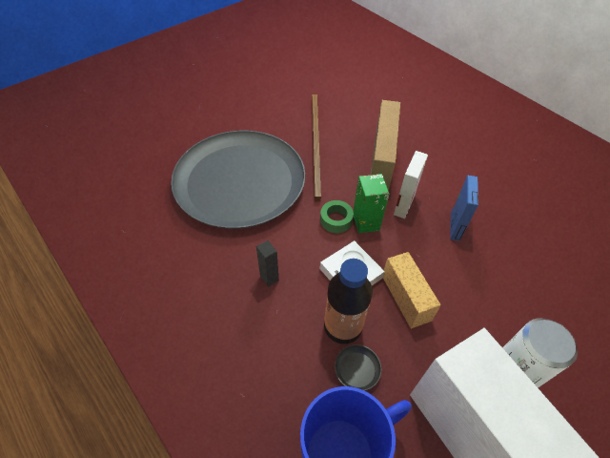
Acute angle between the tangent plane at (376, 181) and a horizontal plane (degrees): 0
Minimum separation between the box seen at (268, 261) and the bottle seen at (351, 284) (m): 0.086
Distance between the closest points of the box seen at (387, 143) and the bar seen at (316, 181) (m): 0.079
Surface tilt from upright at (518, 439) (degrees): 90
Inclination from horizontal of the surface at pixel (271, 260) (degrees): 89
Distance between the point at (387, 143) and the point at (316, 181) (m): 0.130
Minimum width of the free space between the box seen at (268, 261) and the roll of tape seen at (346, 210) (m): 0.111
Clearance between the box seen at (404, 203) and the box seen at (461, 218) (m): 0.063
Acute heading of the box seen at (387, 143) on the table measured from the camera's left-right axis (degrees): 79
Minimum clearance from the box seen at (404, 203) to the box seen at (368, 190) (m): 0.030
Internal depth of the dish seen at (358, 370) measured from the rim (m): 0.009
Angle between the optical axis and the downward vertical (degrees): 37
